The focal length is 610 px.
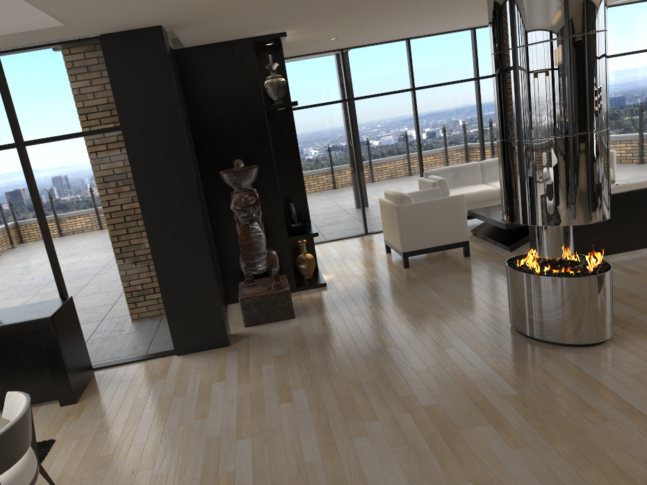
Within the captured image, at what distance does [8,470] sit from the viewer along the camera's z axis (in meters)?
2.97

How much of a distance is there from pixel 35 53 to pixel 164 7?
1339 millimetres

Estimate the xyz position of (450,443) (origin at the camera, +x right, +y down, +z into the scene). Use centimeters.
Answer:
(72, 113, 336)

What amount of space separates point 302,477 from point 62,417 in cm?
227

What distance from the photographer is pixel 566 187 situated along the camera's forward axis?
4143 millimetres

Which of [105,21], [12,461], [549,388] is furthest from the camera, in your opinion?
[105,21]

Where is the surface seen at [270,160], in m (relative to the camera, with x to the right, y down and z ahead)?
(-0.57, -0.87, 6.73)

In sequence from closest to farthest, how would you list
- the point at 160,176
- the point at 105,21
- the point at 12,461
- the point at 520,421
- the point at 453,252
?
the point at 12,461
the point at 520,421
the point at 105,21
the point at 160,176
the point at 453,252

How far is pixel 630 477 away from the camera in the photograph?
9.32 ft

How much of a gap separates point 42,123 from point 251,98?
2.21m

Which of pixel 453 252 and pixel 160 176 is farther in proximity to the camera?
pixel 453 252

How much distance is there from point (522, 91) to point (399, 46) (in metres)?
5.40

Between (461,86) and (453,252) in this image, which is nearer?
(453,252)

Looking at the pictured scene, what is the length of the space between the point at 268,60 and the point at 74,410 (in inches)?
177

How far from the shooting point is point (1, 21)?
4.37m

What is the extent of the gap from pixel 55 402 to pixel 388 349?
2.74 meters

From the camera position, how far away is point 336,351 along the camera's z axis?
16.5 feet

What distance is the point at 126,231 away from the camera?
17.5 feet

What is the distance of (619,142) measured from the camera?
32.7ft

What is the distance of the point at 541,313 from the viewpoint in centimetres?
447

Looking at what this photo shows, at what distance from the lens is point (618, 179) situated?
33.1ft

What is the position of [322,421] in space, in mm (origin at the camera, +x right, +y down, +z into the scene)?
(-8, 1147, 3849)

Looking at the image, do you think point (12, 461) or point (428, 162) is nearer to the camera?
point (12, 461)
